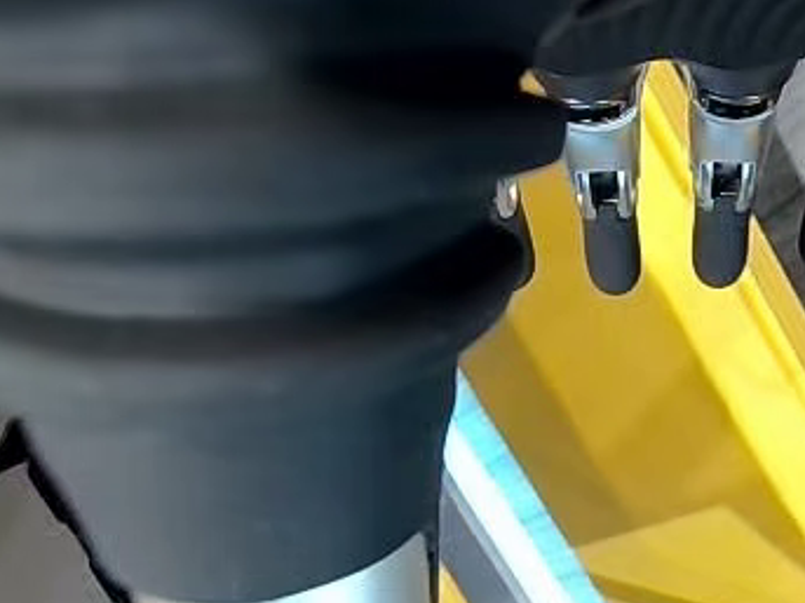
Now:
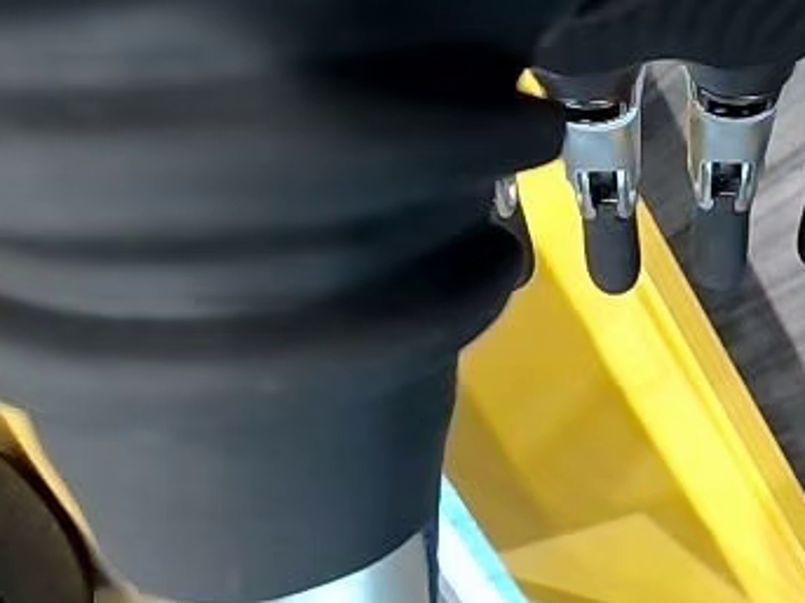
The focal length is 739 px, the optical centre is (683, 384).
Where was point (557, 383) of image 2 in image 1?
[640, 371]
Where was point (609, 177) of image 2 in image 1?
on the gripper
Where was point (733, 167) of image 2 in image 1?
on the gripper
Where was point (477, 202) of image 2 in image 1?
on the gripper
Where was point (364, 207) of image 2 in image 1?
on the gripper
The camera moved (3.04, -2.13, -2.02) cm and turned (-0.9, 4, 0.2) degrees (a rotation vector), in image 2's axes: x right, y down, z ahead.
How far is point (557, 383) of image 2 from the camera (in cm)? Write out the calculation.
In image 1: (640, 371)
Lens distortion: small
With the camera's turn undone = (640, 371) rotated by (0.9, -4, -0.2) degrees = (588, 359)
Disparity in x = 588 - 557 = 31 px
Pixels from centre = 588 - 683 = -95 px
Depth = (focal length * move right - pixels from centre * move ahead) / disparity = (739 * 3.04 - (-95) * (-2.02)) / 31 = (2246.56 - 191.9) / 31 = 2054.66 / 31 = 66.3 cm
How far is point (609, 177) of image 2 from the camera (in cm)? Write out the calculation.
In image 1: it moves with the camera, so can't triangulate
Estimated depth ~ 16.1 cm
